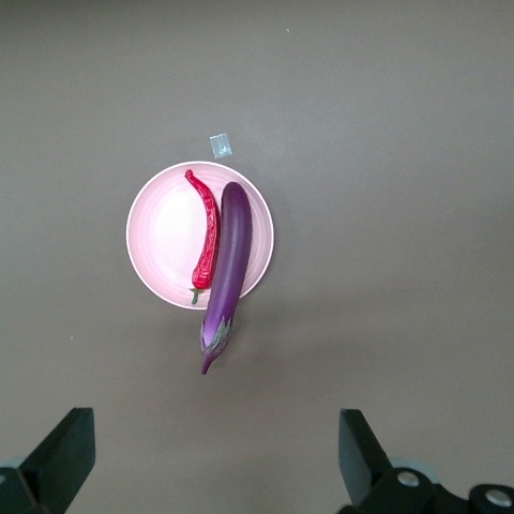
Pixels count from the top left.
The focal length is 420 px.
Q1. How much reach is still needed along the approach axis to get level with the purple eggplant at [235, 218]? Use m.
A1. approx. 0.359 metres

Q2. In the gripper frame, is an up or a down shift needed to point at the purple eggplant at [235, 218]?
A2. up

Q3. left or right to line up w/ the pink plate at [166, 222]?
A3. left

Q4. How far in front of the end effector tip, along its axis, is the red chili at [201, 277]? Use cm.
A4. approx. 39.1 centimetres

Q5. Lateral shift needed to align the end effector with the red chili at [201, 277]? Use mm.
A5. left: 47 millimetres

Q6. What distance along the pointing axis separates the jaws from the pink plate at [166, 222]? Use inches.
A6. approx. 16.4 inches

